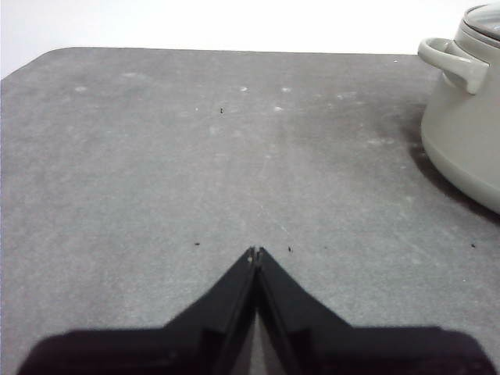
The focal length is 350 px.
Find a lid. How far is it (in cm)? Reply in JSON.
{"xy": [481, 19], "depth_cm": 32.1}
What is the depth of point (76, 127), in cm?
42.9
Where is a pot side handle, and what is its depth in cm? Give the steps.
Pixel: (469, 68)
Opposite edges: (422, 41), (482, 80)
Size in the image = sqrt((482 - 422)^2 + (80 - 41)^2) = 72 px
Real size: about 6.1 cm
Depth = focal length * real size / size in the image = 350 * 6.1 / 72 = 29.7 cm
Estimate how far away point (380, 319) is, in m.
0.233
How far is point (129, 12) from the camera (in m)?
0.678
